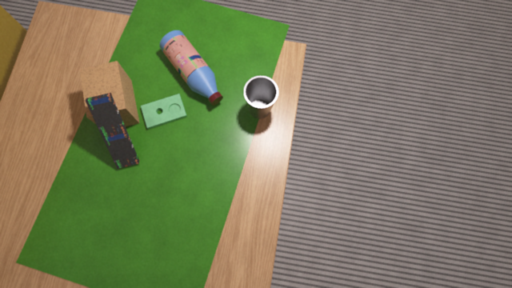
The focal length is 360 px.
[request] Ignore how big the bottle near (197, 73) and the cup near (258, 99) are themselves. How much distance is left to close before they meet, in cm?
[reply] 5
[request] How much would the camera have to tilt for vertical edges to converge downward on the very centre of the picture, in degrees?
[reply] 15
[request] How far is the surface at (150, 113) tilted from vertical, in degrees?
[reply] 90
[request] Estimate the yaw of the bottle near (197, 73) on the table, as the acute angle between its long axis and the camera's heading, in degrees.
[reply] 41
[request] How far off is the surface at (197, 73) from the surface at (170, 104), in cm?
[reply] 10
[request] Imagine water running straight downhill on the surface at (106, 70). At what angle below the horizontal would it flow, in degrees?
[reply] 0
